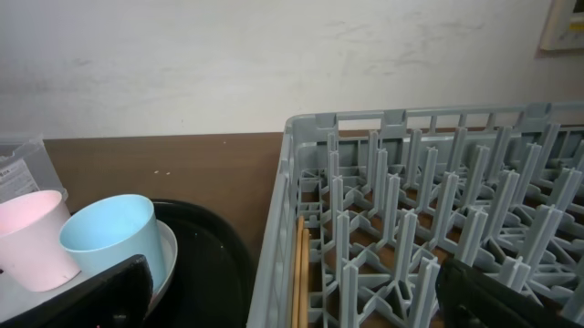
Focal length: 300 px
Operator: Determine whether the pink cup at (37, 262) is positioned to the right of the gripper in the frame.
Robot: no
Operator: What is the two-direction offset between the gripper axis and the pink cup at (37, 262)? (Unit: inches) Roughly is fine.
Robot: left by 9 in / down by 5 in
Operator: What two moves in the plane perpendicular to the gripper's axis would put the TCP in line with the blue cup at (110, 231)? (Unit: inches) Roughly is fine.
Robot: left by 7 in / down by 4 in
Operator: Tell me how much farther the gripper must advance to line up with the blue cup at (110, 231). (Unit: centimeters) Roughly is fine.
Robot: 16 cm
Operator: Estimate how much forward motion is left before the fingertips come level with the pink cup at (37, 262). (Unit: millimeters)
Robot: 137 mm
